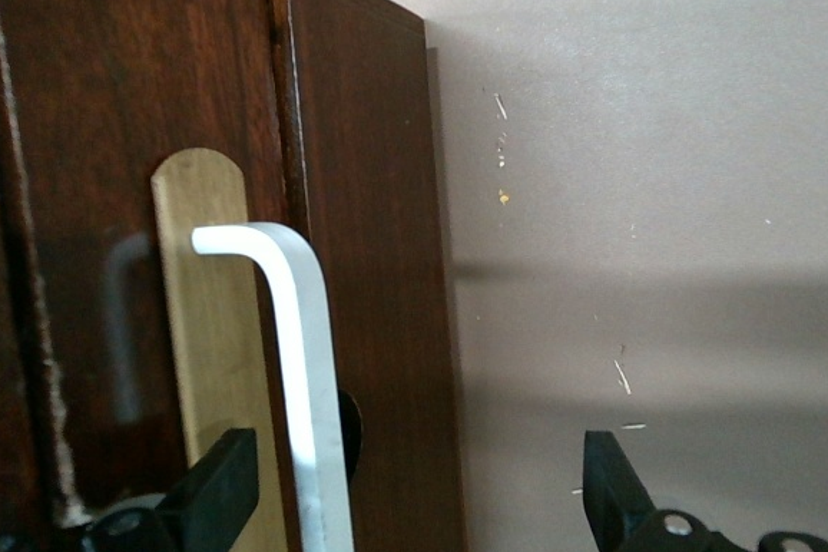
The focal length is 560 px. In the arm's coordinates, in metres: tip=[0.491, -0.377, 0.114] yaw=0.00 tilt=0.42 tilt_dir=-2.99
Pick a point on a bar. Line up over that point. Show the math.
Bar: pixel (313, 400)
Where the gripper would land: (536, 323)
Error right in the image ≈ -0.013 m
Error up in the image ≈ 0.025 m (measured parallel to the ground, though from here the point appears below the landing spot)
Image right, in the arm's axes = (cos(yaw), sin(yaw)) = (cos(0.00), sin(0.00)) = (1.000, 0.000)
Image up, in the arm's axes = (-sin(yaw), cos(yaw)) = (0.000, 1.000)
Move = error right · image right + error up · image up = -0.013 · (1.000, 0.000) + 0.025 · (0.000, 1.000) = (-0.013, 0.025) m
Target = tip + move = (0.491, -0.377) + (-0.013, 0.025) = (0.478, -0.352) m
Distance to move = √((-0.013)² + 0.025²) = 0.028 m
Lined up before moving (within 0.02 m)? 0.028 ≥ 0.02, so no
